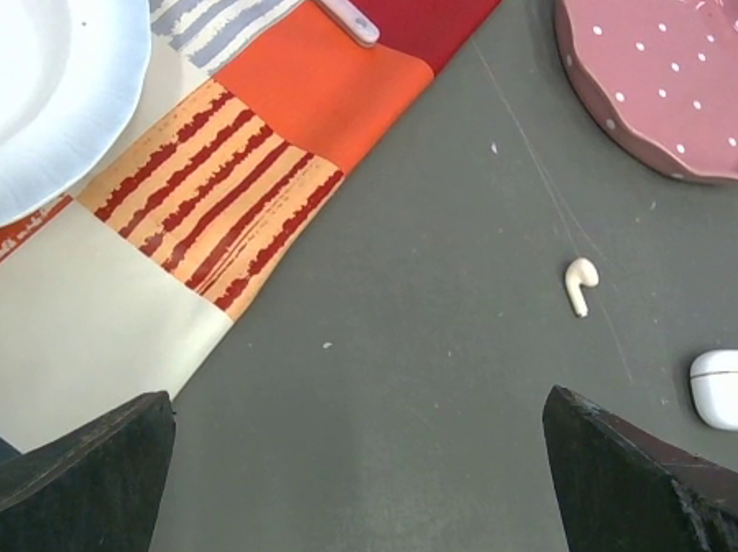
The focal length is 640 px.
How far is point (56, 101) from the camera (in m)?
0.26
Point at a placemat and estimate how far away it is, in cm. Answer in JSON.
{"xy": [38, 322], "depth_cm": 25.5}
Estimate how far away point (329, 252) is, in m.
0.31
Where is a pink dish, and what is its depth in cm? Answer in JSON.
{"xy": [674, 56], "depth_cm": 43.3}
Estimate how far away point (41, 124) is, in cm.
25.1
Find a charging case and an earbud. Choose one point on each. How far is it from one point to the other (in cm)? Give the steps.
Charging case: pixel (735, 388), depth ≈ 34.6 cm
Earbud: pixel (582, 273), depth ≈ 35.1 cm
Gap in the image plane ≈ 10.3 cm
Depth gap = 35.1 - 34.6 = 0.5 cm
Distance = sqrt(gap in the image plane^2 + depth gap^2) = sqrt(10.3^2 + 0.5^2) = 10.3 cm
